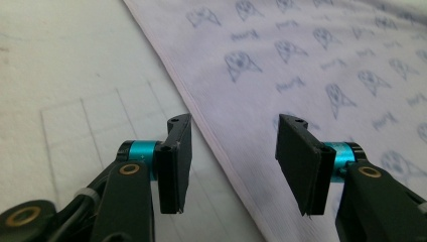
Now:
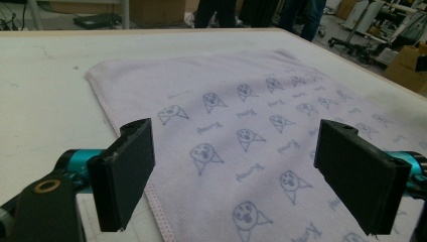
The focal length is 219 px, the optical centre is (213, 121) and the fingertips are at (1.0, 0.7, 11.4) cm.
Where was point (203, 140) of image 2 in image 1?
[238, 48]
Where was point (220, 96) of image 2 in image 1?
[255, 5]
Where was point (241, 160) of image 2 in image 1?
[280, 71]
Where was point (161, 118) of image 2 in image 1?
[191, 20]
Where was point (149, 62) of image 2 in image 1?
out of view
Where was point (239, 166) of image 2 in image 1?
[277, 77]
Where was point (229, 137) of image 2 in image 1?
[267, 48]
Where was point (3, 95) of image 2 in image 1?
out of view
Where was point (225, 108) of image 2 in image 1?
[262, 18]
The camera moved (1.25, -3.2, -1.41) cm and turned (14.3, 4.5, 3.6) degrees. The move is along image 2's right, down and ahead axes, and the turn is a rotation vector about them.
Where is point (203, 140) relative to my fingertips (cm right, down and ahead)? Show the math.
Match in image 1: (238, 48)
Lens distortion: small
Without the rotation = (238, 48) rotated by (-14.3, -4.5, -3.6) degrees = (217, 105)
Disparity in y = 105 − 140 = -35 px
Pixels from centre = 105 − 121 = -16 px
Depth = (focal length × move down − pixels from centre × move ahead) / disparity = (219 × (-3.2) − (-16) × (-1.41)) / (-35) = (-700.8 − 22.56) / (-35) = -723.36 / (-35) = 20.7 cm
Right of the camera = (x − centre x) × depth / focal length = (203 − 213) × 20.7 / 219 = -0.9 cm
Down from the camera = (y − centre y) × depth / focal length = (140 − 121) × 20.7 / 219 = 1.8 cm
From the fingertips = (right, down, depth) − fingertips = (-0.9, 1.8, 20.7) − (1.0, 0.7, 11.4) = (-1.9, 1.1, 9.3) cm
Between the fingers? no
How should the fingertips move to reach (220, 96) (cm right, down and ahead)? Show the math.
Match in image 1: (255, 5)
Lens distortion: small
Without the rotation = (255, 5) rotated by (-14.3, -4.5, -3.6) degrees = (229, 67)
Disparity in y = 67 − 96 = -29 px
Pixels from centre = 67 − 121 = -54 px
Depth = (focal length × move down − pixels from centre × move ahead) / disparity = (219 × (-3.2) − (-54) × (-1.41)) / (-29) = (-700.8 − 76.14) / (-29) = -776.94 / (-29) = 26.8 cm
Right of the camera = (x − centre x) × depth / focal length = (220 − 213) × 26.8 / 219 = 0.9 cm
Down from the camera = (y − centre y) × depth / focal length = (96 − 121) × 26.8 / 219 = -3.1 cm
From the fingertips = (right, down, depth) − fingertips = (0.9, -3.1, 26.8) − (1.0, 0.7, 11.4) = (-0.1, -3.8, 15.4) cm
Between the fingers? no
